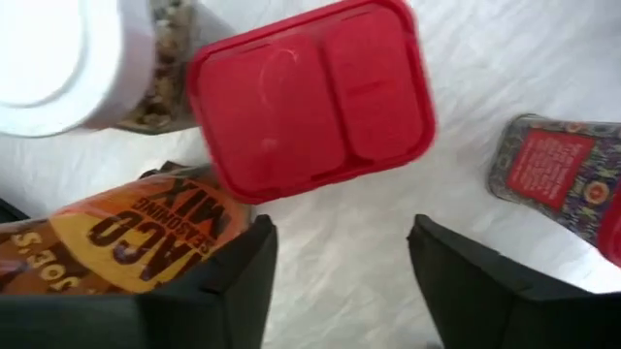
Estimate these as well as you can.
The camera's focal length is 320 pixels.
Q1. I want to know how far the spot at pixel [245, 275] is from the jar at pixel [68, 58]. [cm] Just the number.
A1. 6.1

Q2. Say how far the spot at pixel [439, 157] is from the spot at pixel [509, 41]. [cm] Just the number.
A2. 7.1

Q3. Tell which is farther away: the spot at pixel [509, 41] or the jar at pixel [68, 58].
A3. spot at pixel [509, 41]

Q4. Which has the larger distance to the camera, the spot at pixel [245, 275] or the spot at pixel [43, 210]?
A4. spot at pixel [43, 210]

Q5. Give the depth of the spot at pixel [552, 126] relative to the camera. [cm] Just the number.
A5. 14.6

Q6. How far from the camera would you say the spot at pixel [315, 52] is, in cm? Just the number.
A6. 8.7

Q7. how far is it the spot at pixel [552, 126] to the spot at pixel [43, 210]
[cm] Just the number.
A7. 29.0

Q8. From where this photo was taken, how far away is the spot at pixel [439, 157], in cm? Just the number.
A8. 17.9

